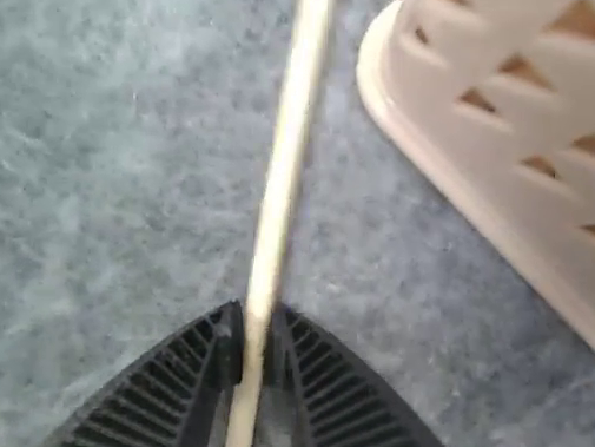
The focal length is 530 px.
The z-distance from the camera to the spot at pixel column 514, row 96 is 8.3 cm.
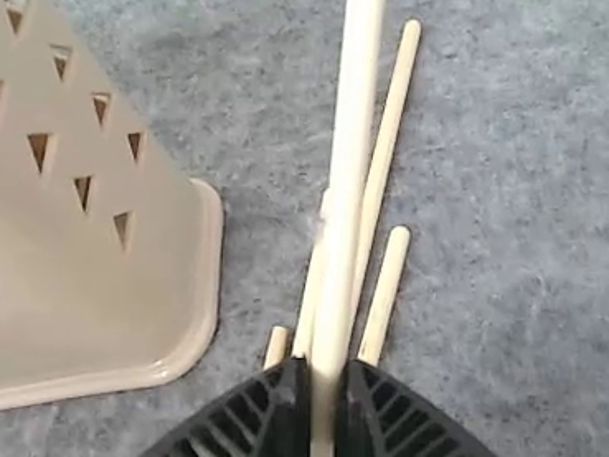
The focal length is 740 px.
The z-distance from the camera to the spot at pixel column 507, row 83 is 23.4 cm.
